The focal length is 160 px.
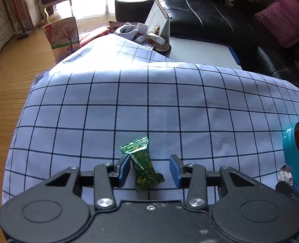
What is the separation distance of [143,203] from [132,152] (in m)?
0.08

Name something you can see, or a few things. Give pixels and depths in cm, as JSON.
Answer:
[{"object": "small green foil sweet", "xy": [144, 164], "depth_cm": 14.5}]

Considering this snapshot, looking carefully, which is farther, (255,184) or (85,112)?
(85,112)

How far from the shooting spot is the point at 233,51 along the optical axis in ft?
2.69

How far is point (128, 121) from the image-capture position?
7.81 inches

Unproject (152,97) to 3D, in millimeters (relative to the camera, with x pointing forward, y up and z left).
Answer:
(212, 32, -5)

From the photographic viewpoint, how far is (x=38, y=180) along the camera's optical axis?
154 millimetres

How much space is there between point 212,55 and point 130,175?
2.732 feet

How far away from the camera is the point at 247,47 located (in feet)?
2.84

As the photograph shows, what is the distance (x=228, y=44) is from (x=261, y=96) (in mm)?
834

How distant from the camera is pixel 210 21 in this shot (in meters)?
0.85

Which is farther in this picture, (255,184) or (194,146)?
(194,146)

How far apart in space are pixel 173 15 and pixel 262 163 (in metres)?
1.03

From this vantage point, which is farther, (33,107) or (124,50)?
(124,50)

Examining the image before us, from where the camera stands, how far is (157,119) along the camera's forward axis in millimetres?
202

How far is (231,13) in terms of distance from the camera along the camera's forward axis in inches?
38.90

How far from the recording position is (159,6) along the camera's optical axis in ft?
1.86

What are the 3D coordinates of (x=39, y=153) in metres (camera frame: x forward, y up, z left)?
(0.169, -0.043, 0.146)
